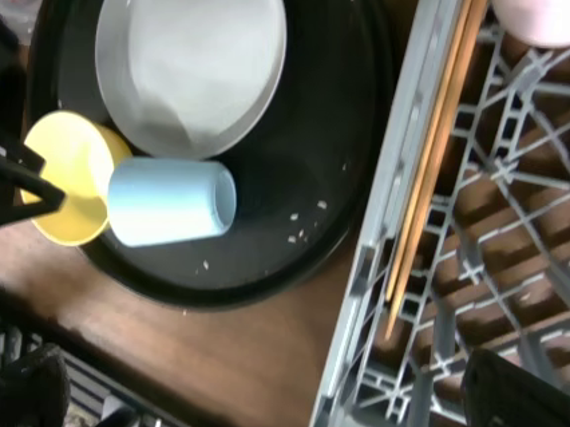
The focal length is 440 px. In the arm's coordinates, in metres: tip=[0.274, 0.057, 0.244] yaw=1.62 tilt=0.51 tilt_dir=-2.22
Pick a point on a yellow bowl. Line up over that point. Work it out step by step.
Yellow bowl: at (82, 149)
Where the gripper would land: (372, 246)
Error right in the picture ≈ -0.303 m
Error up in the picture ≈ 0.057 m
Picture right, in the arm's axes = (cos(yaw), sin(yaw)) = (cos(1.62), sin(1.62)) = (-0.049, 0.999)
Picture up, in the arm's axes = (-sin(yaw), cos(yaw)) = (-0.999, -0.049)
Move = error right * picture right + error up * picture up = -0.303 * (-0.049, 0.999) + 0.057 * (-0.999, -0.049) = (-0.042, -0.305) m
Target = tip + move = (0.274, 0.057) + (-0.042, -0.305) = (0.232, -0.248) m
Length of the move = sqrt((-0.042)^2 + (-0.305)^2) = 0.308 m
Lined up to begin with (within 0.02 m)? 0.308 >= 0.02, so no
